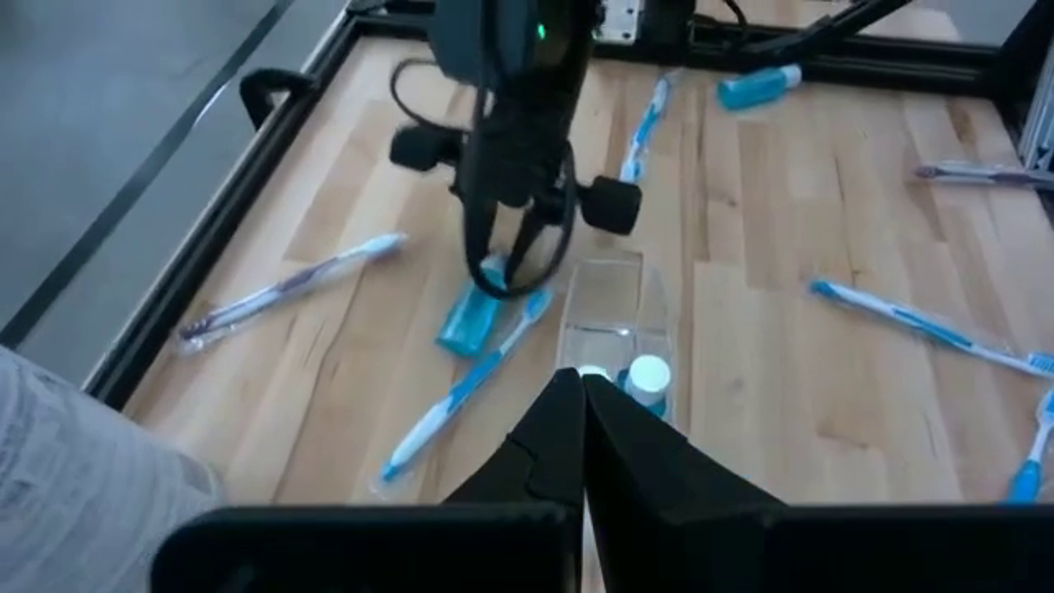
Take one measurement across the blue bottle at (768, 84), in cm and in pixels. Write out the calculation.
True size ≈ 9.5 cm
Opposite edges: (718, 99), (801, 75)
Size in the image = √((801 − 718)² + (99 − 75)²) = 86 px
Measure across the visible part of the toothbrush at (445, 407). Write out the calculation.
True size ≈ 18.2 cm
Opposite edges: (382, 479), (549, 290)
Size in the image = √((549 − 382)² + (479 − 290)²) = 252 px
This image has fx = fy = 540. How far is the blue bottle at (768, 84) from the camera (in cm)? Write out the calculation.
Distance from the camera = focal length × true size ÷ size in the image = 540 × 9.5 ÷ 86 = 59.7 cm
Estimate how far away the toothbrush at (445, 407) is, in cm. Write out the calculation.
Distance from the camera = focal length × true size ÷ size in the image = 540 × 18.2 ÷ 252 = 39.0 cm
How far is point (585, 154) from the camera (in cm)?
52.5
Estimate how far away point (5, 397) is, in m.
0.201
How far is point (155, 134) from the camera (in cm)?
182.1
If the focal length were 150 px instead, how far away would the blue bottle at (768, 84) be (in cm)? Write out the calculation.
Distance from the camera = focal length × true size ÷ size in the image = 150 × 9.5 ÷ 86 = 16.6 cm
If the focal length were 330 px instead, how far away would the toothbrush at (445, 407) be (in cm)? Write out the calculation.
Distance from the camera = focal length × true size ÷ size in the image = 330 × 18.2 ÷ 252 = 23.8 cm
